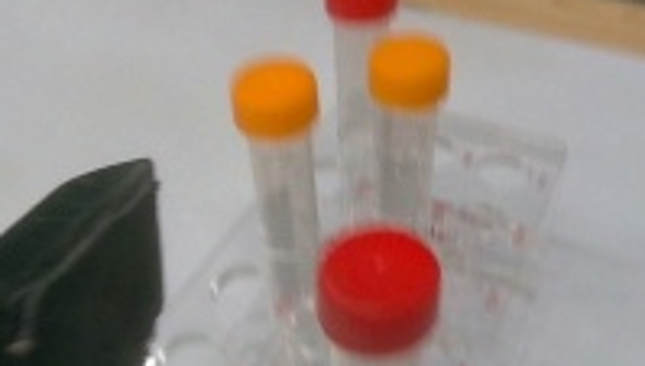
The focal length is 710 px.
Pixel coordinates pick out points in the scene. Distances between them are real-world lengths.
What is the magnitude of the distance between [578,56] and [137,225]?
1.119ft

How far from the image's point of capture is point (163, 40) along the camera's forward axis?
1.361ft

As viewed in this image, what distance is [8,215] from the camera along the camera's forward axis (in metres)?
0.317

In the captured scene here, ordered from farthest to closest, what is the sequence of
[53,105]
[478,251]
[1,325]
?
[53,105] → [478,251] → [1,325]

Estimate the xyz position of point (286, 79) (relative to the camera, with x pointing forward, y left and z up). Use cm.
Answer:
(16.7, 0.8, 2.5)

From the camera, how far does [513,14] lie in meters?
0.450

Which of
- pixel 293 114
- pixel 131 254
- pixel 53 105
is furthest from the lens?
pixel 53 105

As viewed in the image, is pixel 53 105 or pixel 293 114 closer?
pixel 293 114

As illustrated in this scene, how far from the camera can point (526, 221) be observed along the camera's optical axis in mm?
203

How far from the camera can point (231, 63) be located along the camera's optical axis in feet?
1.290

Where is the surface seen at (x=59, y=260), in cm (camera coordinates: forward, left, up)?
(7.0, 2.5, -0.8)

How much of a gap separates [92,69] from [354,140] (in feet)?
0.733

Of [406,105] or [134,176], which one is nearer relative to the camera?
[134,176]

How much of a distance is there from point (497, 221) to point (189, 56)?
24.8 cm

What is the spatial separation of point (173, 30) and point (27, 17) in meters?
0.098

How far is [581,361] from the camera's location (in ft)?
0.794

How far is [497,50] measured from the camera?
385 mm

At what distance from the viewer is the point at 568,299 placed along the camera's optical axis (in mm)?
261

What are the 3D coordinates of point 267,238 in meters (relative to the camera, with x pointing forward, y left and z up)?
(0.197, 0.015, -0.015)

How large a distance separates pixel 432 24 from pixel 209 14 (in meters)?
0.137

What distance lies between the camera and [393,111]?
0.176 meters

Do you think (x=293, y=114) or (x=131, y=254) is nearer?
(x=131, y=254)

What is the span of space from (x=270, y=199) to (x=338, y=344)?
7.2 centimetres
